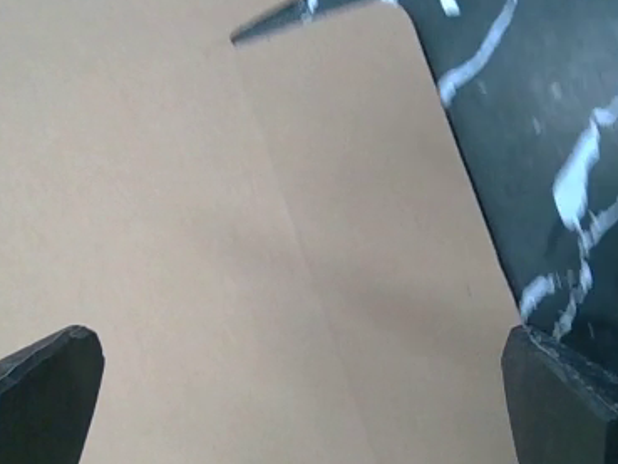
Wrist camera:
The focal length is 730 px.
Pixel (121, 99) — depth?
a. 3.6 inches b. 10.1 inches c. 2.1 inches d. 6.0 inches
b. 10.1 inches
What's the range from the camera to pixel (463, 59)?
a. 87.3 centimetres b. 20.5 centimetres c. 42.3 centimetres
b. 20.5 centimetres
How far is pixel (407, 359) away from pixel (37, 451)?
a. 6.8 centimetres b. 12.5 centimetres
b. 12.5 centimetres
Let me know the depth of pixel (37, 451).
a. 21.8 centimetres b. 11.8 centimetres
b. 11.8 centimetres
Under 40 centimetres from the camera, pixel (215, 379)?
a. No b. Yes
b. Yes
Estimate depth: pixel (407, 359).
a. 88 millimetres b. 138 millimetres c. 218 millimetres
c. 218 millimetres
